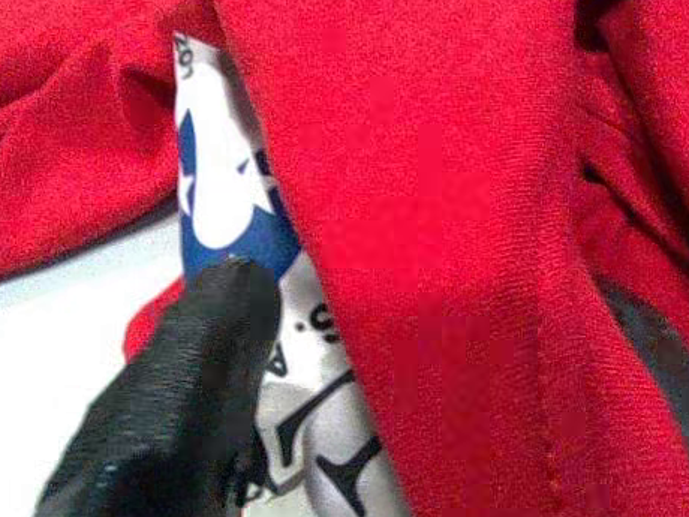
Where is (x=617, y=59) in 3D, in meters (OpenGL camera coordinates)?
(0.048, 0.035, -0.105)

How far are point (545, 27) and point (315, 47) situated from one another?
0.111 feet

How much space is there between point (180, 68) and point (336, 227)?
0.073 meters

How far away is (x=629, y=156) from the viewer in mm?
107

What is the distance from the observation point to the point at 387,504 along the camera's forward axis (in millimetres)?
88

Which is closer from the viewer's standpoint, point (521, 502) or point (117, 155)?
point (521, 502)

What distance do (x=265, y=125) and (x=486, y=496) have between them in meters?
0.059

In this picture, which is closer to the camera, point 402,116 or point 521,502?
point 521,502

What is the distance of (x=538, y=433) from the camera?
0.202 ft

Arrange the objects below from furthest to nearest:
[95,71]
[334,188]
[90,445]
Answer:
[95,71]
[334,188]
[90,445]

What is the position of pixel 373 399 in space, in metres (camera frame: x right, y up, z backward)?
(0.004, -0.017, -0.074)

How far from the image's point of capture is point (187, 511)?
61 millimetres

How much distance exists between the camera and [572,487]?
0.060 meters

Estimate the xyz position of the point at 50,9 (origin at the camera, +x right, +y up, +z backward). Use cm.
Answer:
(-10.9, 9.2, -22.3)

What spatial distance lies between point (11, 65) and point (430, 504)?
0.213m

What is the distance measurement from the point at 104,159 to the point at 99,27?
0.167 feet

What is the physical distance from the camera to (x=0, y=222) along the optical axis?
19.4 centimetres

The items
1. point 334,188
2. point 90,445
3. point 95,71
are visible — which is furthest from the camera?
point 95,71

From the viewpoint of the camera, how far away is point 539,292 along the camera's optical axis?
6.5 cm

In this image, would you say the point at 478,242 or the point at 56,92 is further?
the point at 56,92

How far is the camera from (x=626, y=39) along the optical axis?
100 millimetres

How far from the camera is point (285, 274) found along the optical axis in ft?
0.344

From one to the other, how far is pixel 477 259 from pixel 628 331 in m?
0.020
